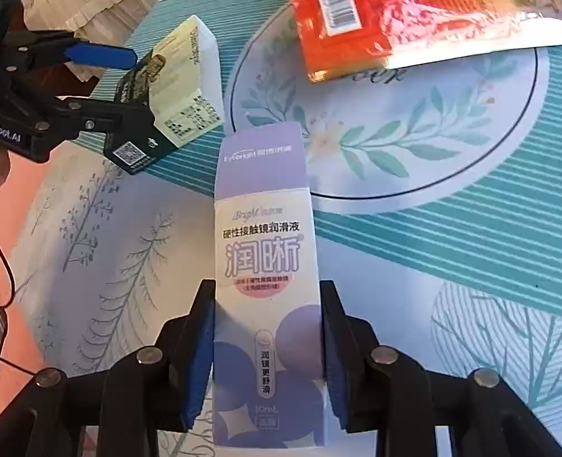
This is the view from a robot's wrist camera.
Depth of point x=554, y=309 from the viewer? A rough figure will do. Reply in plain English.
That's 9 cm.
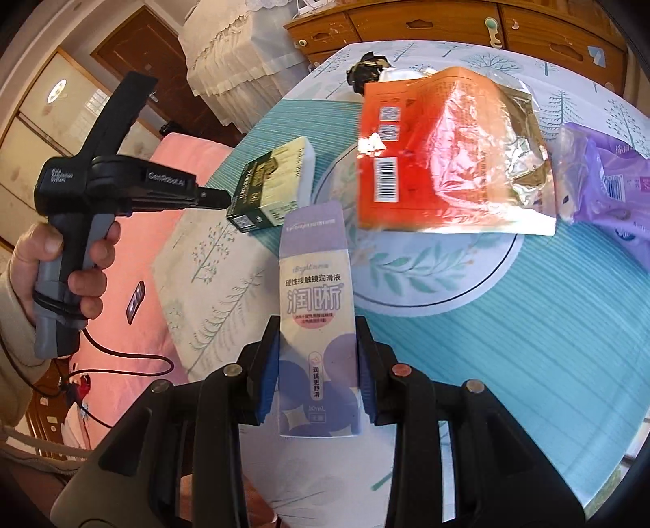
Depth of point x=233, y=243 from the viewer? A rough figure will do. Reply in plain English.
That's 28 cm.
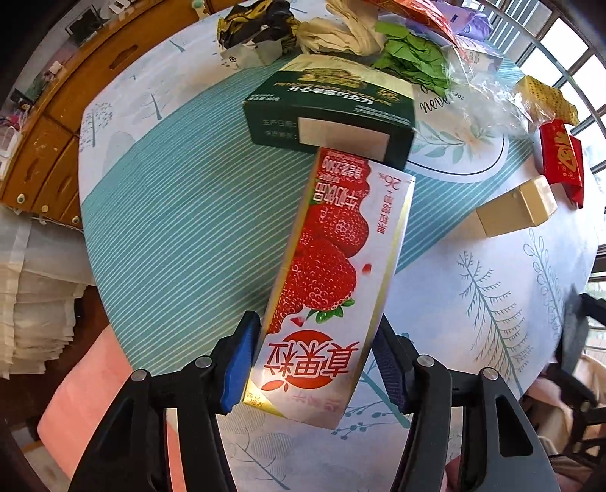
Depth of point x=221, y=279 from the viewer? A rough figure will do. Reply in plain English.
That's 14 cm.
